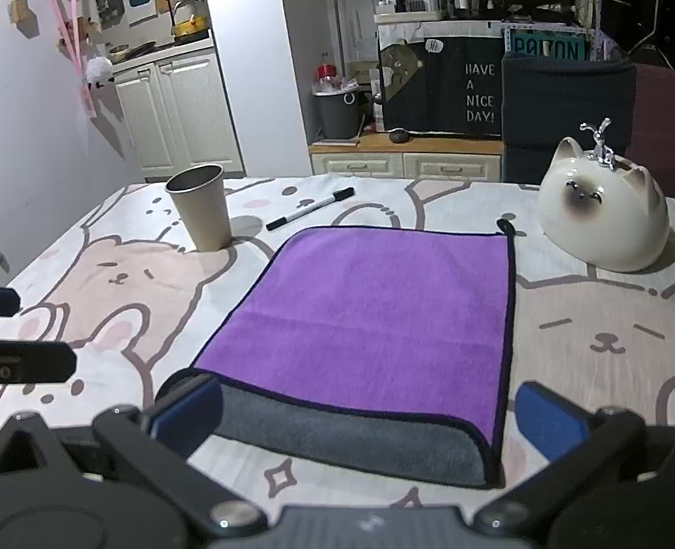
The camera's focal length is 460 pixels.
Prompt: Does the spot at pixel (242, 171) lie beyond 2 m of the camera?
A. No
B. Yes
Response: B

Prompt: Does the spot at pixel (169, 129) lie beyond 2 m of the camera?
A. Yes
B. No
Response: A

Prompt: Does the spot at pixel (406, 404) lie beyond 0.8 m of the camera?
A. No
B. Yes
Response: A

Prompt: Does the spot at pixel (426, 535) lie beyond 0.11 m of the camera?
A. Yes
B. No
Response: B

Prompt: Does the spot at pixel (568, 112) lie beyond 0.4 m of the camera?
A. Yes
B. No
Response: A

